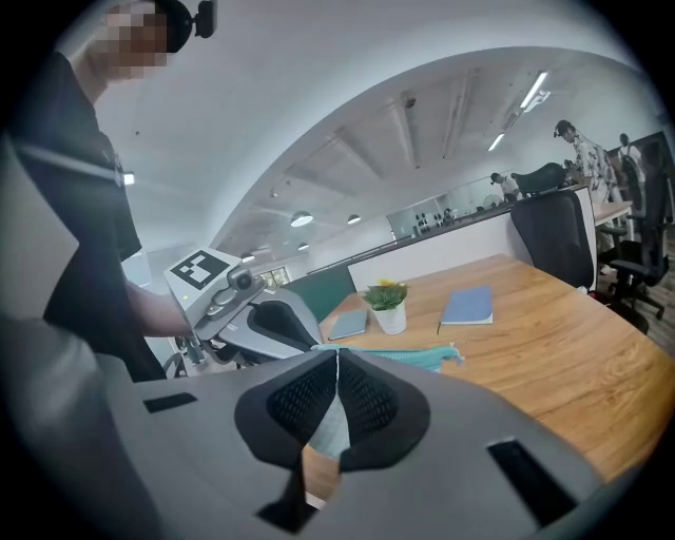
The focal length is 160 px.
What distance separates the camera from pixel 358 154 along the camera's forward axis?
351.5 centimetres

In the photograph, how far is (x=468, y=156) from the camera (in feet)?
12.033

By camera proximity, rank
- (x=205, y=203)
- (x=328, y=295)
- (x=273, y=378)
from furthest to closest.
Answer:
(x=205, y=203)
(x=328, y=295)
(x=273, y=378)

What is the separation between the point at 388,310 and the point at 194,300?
1.451 ft

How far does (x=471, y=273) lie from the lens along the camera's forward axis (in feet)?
2.034

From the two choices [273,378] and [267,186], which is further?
[267,186]

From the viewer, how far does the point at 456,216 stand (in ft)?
15.573

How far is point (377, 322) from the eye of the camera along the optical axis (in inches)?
23.53

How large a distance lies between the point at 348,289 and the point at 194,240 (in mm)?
3137

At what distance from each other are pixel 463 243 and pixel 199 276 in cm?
106.0

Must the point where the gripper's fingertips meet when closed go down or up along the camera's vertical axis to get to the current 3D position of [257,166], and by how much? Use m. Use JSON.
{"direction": "up", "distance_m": 1.179}

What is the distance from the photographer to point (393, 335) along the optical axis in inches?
18.38

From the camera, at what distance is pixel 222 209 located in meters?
1.935

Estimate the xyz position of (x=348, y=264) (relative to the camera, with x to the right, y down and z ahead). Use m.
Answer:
(0.071, -0.049, 1.123)

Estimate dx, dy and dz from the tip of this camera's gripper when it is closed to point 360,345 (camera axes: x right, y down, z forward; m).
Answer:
(0.077, 0.189, 0.382)

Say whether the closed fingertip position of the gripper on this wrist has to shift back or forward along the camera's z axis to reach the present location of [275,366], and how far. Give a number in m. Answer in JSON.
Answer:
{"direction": "back", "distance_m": 0.031}

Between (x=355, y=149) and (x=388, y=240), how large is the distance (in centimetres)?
332.1

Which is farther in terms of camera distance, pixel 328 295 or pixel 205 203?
pixel 205 203

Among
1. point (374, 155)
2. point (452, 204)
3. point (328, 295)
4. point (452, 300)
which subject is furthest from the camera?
point (452, 204)

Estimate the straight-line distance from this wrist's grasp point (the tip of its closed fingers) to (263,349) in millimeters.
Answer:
65

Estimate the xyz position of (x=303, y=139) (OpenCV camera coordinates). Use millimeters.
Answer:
(-314, -1169, 1165)

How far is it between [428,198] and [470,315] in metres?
5.939

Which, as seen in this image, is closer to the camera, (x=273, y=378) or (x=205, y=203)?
(x=273, y=378)

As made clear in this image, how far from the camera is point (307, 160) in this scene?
3146 millimetres

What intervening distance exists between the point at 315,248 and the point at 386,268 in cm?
573.1

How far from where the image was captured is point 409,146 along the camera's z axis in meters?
3.455

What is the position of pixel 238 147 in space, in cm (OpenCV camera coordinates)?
(-119.9, -149.4, 144.3)
